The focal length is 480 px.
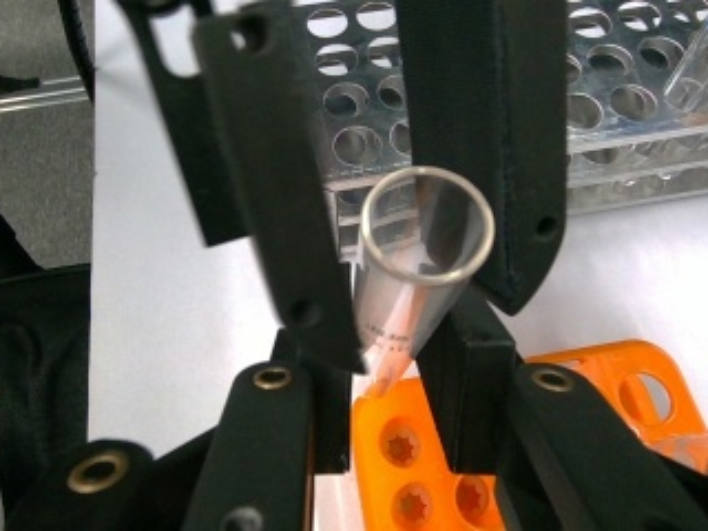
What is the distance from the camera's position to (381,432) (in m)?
0.17

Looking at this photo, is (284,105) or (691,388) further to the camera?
(691,388)

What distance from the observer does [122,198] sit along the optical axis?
269 millimetres

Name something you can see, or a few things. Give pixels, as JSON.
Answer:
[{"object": "clear tube", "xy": [414, 266]}]

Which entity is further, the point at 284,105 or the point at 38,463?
the point at 38,463

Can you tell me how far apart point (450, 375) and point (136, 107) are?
11.36 inches

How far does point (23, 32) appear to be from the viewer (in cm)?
124.6

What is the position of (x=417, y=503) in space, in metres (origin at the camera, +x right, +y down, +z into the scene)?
(0.022, 0.083, 0.168)

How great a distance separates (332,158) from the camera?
0.633ft

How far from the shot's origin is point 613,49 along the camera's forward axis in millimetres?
215

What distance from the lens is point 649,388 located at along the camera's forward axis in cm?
19.2

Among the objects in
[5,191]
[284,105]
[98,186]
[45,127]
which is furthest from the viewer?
[45,127]

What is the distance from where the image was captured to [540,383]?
0.07m

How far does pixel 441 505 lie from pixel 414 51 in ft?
0.49

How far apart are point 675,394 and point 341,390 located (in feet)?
0.53

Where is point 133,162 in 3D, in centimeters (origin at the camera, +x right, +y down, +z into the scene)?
(-13.0, -6.1, 27.9)

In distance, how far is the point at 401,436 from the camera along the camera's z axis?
17.9cm

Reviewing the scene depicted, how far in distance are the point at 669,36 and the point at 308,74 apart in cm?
16.1
